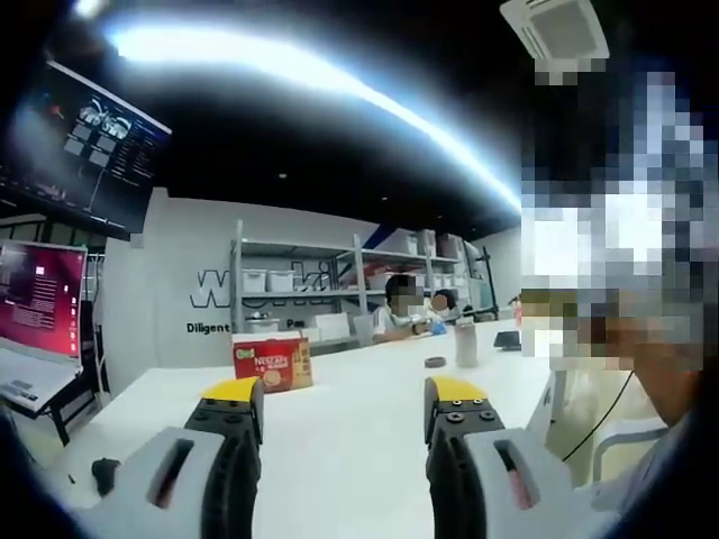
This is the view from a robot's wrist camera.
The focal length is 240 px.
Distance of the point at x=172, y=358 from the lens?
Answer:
Relative to the camera, the point at x=172, y=358 sits at a depth of 199.4 centimeters.
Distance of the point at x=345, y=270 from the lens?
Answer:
Relative to the camera, the point at x=345, y=270 sits at a depth of 360.8 centimeters.
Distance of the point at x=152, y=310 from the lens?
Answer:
Relative to the camera, the point at x=152, y=310 sits at a depth of 192.7 centimeters.
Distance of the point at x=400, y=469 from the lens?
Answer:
Relative to the camera, the point at x=400, y=469 sits at a depth of 23.6 centimeters.
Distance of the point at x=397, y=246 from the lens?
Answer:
Relative to the camera, the point at x=397, y=246 sits at a depth of 406.7 centimeters.
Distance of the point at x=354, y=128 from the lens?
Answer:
Relative to the camera, the point at x=354, y=128 sits at a depth of 208.8 centimeters.
